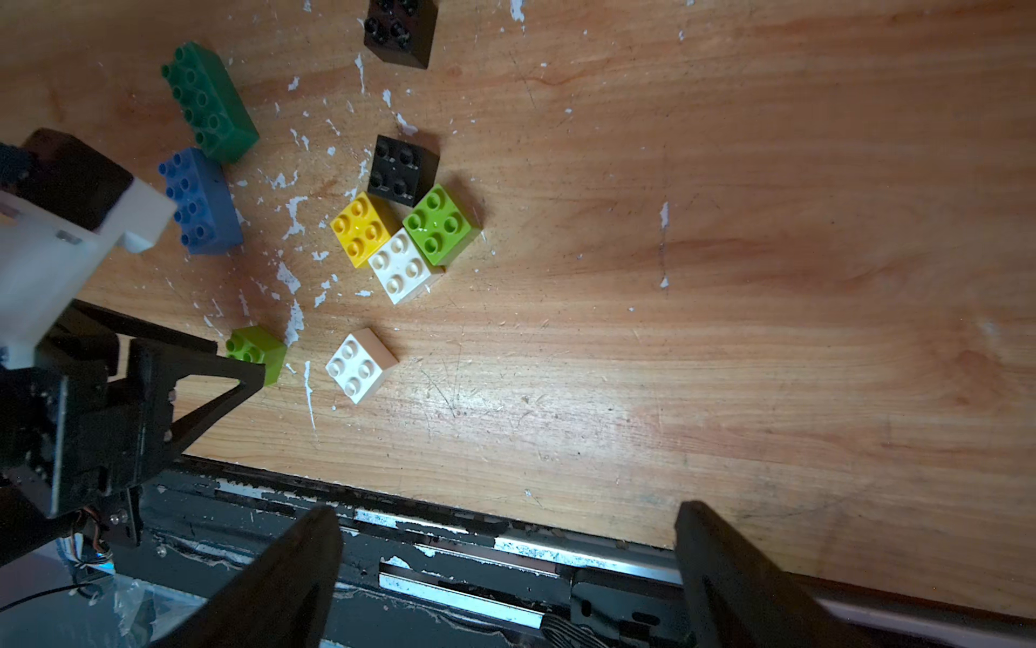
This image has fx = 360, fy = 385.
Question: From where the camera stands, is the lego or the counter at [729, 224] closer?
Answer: Pretty sure it's the counter.

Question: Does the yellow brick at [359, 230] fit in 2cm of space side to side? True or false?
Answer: false

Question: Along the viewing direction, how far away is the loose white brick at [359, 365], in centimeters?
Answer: It's 24.2cm away.

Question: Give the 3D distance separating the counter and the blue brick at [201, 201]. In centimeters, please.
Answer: It's about 33.6cm.

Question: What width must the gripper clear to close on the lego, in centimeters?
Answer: Something like 3.2cm.

